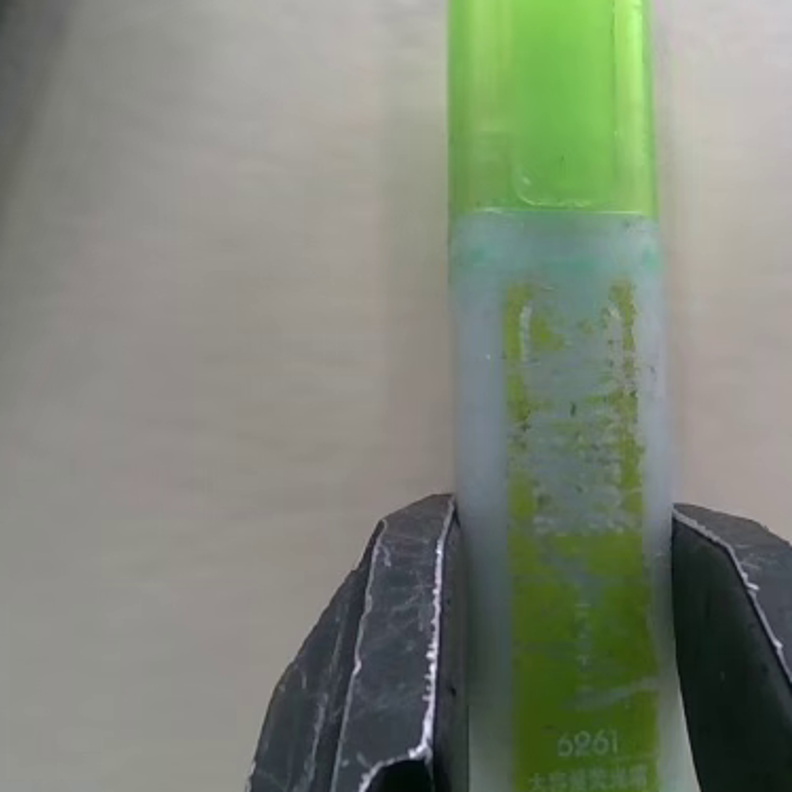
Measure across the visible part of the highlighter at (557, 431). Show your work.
Real span ≈ 2.3 cm
Edge pixels: (459, 435), (666, 428)
Apparent span = √((666 − 459)² + (435 − 428)²) = 207 px
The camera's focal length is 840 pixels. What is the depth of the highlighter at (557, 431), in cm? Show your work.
Depth = focal length × real span / apparent span = 840 × 2.3 / 207 = 9.3 cm
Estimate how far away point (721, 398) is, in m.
0.113
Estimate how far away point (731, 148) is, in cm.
11.7
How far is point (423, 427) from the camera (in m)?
0.109
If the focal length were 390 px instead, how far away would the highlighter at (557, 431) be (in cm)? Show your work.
Depth = focal length × real span / apparent span = 390 × 2.3 / 207 = 4.3 cm
